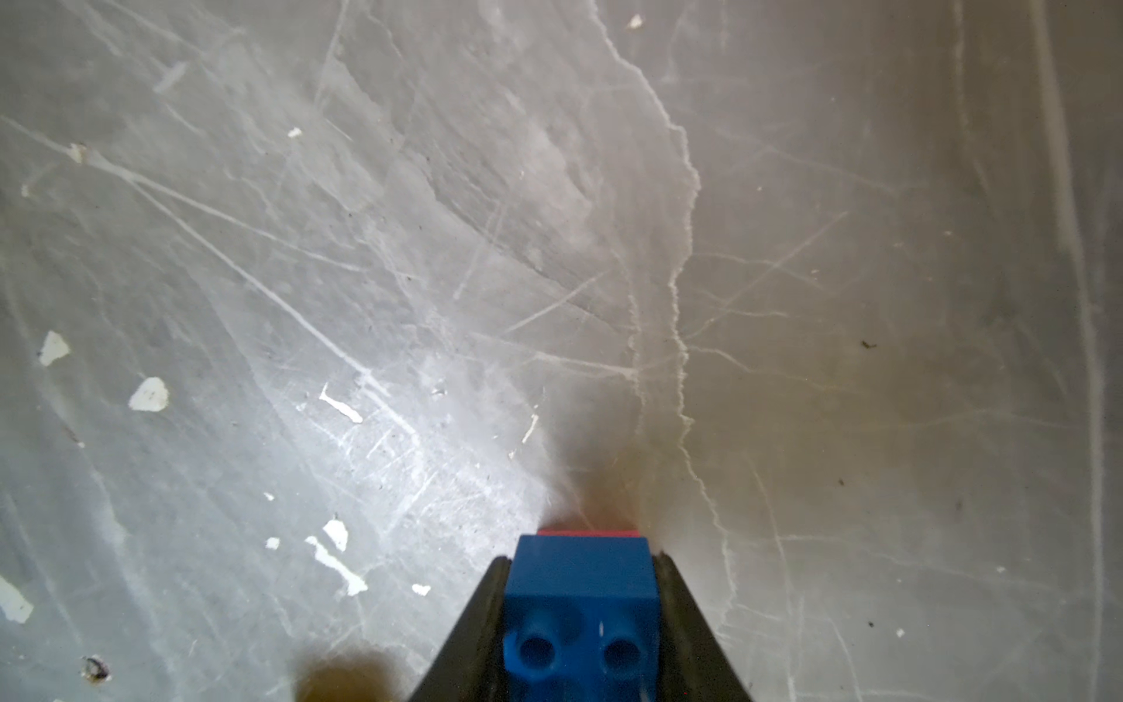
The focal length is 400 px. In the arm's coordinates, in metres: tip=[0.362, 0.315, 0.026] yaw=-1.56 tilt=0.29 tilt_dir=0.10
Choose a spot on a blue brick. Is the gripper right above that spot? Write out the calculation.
Blue brick: at (582, 587)
Where the gripper would land: (575, 577)
Gap right in the image ≈ 0.002 m
Gap up in the image ≈ 0.013 m, ignoring height (the point only appears below the landing spot because of the viewpoint)
Image right, in the arm's axes = (cos(yaw), sin(yaw)) = (cos(-1.56), sin(-1.56)) = (0.011, -1.000)
Image up, in the arm's axes = (-sin(yaw), cos(yaw)) = (1.000, 0.011)
Move = gap right * image right + gap up * image up = 0.002 * (0.011, -1.000) + 0.013 * (1.000, 0.011) = (0.013, -0.002) m
Goal = tip + move = (0.362, 0.315) + (0.013, -0.002) = (0.375, 0.313) m
Distance to move = sqrt(0.013^2 + (-0.002)^2) = 0.013 m
Lined up (within 0.02 m)? 0.013 < 0.02, so yes
